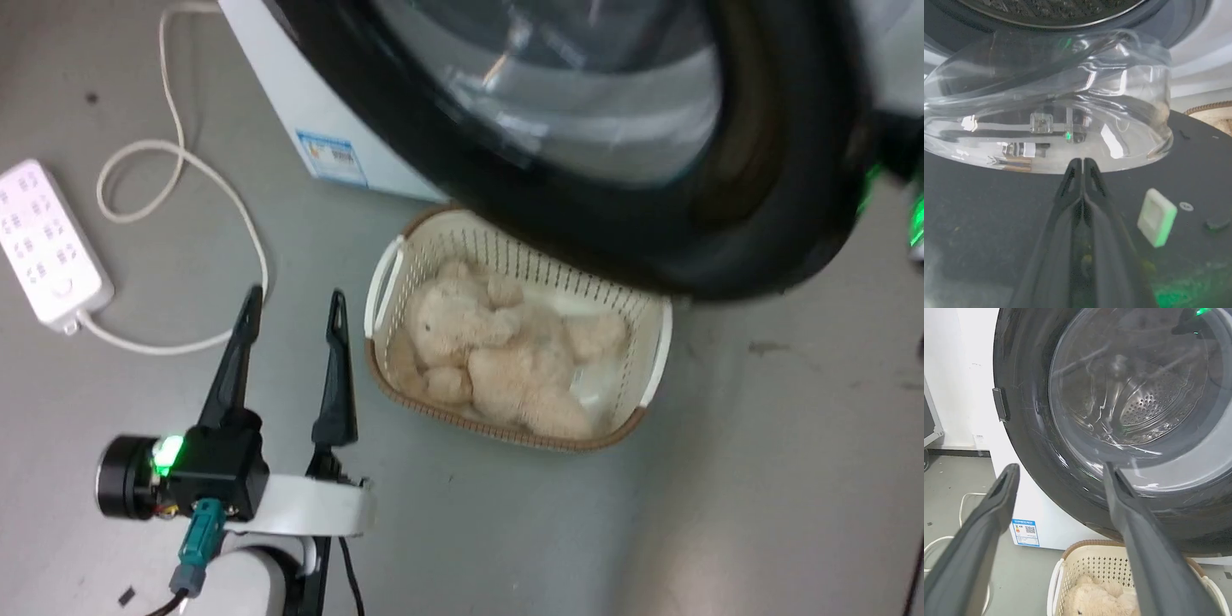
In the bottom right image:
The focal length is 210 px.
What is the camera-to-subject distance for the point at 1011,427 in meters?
0.385

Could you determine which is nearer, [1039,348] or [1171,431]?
[1039,348]

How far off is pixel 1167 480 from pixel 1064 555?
0.273m

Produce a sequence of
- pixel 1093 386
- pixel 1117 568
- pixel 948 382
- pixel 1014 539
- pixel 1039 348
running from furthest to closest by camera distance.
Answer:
1. pixel 948 382
2. pixel 1014 539
3. pixel 1117 568
4. pixel 1093 386
5. pixel 1039 348

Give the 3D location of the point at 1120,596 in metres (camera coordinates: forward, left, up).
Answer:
(0.392, -0.078, -0.250)

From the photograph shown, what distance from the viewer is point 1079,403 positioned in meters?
0.410

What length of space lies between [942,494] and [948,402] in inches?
18.27

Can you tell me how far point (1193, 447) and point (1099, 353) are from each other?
253 millimetres

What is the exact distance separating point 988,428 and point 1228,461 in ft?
1.558

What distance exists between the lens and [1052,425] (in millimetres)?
406

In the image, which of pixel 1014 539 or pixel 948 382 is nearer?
pixel 1014 539

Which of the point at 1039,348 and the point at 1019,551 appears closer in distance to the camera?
the point at 1039,348

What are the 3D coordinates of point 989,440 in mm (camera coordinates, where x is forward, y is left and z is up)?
(439, 189, 45)

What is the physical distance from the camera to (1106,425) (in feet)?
1.430

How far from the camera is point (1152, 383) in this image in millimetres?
385

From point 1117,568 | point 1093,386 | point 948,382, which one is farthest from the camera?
point 948,382

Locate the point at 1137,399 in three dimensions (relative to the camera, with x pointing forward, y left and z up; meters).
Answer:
(0.404, -0.114, 0.119)

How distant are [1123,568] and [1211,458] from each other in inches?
12.53

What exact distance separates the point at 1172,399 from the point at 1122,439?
0.394 feet

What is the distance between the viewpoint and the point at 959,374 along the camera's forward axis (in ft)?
3.046

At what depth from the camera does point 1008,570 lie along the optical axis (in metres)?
0.593

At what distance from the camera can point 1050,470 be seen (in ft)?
1.376

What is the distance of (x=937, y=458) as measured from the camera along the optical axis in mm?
1185
